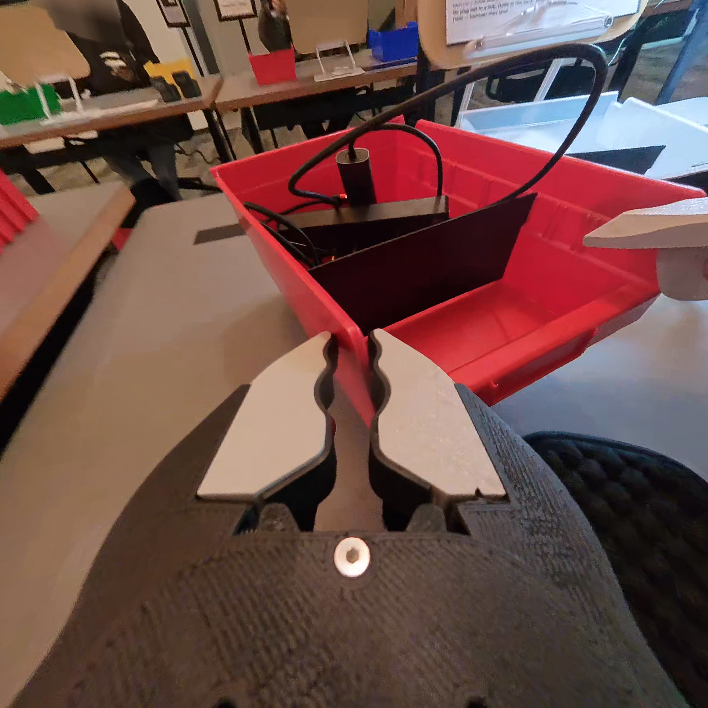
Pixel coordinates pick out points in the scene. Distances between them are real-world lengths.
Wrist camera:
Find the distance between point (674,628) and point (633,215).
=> ~21.0 cm
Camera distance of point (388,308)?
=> ~23.3 cm
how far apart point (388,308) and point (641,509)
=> ~19.9 cm
